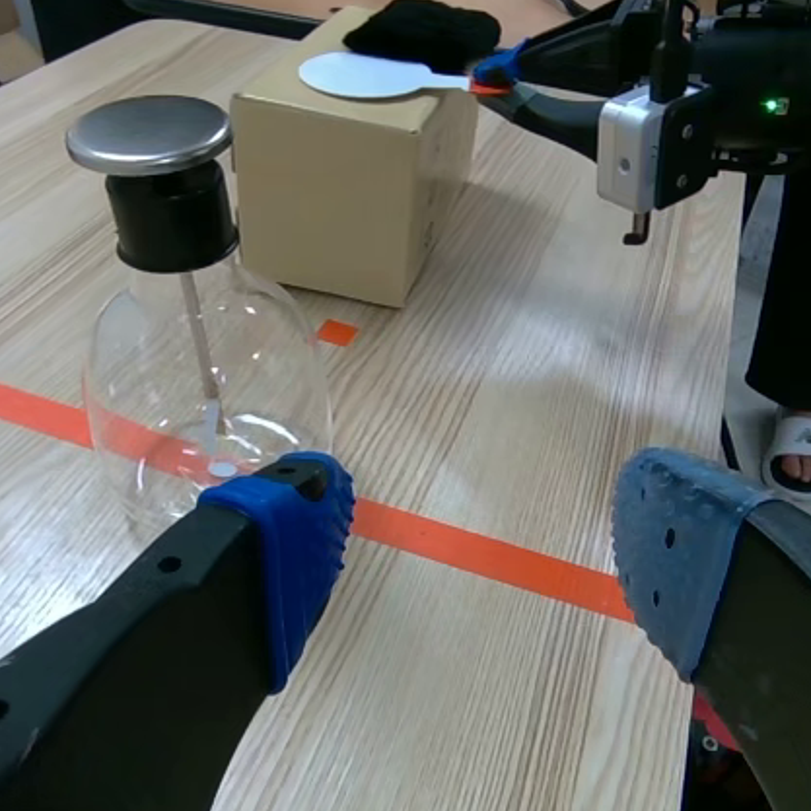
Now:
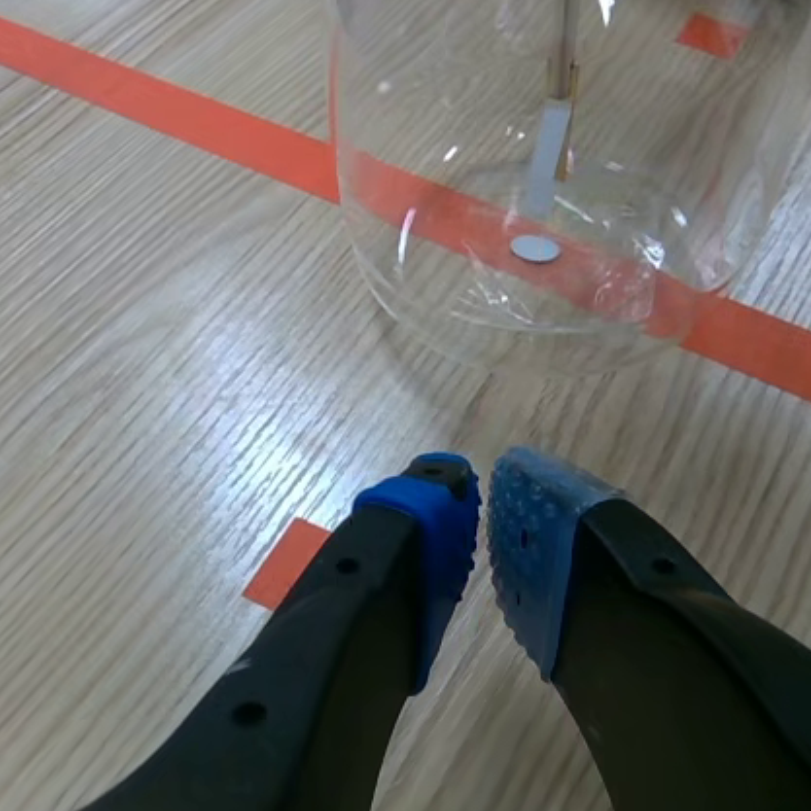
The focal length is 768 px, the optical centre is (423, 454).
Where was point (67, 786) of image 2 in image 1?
out of view
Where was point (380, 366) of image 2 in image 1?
[128, 547]
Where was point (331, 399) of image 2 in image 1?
[98, 569]
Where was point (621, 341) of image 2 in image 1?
hidden
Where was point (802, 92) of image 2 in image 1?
[383, 365]
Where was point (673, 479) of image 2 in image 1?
hidden
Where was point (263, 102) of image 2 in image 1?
[51, 389]
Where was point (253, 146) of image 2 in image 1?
[45, 419]
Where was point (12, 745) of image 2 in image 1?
out of view
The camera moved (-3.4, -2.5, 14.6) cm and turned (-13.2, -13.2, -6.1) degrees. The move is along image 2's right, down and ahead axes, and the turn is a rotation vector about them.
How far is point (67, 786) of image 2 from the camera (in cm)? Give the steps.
Match in image 1: out of view, so can't triangulate
Depth by eye ≈ 13.8 cm
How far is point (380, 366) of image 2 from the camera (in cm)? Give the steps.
Match in image 1: (128, 547)
Lens distortion: small
Corrected for the turn = (128, 547) rotated by (13.2, 13.2, 6.1) degrees = (319, 348)
Shift in x = 319 − 380 = -61 px
Pixels from centre = 319 − 423 = -104 px
Depth = (focal length × move right − pixels from centre × move ahead) / shift = (768 × (-3.4) − (-104) × 14.6) / (-61) = (-2611.2 − (-1518.4)) / (-61) = -1092.8 / (-61) = 17.9 cm
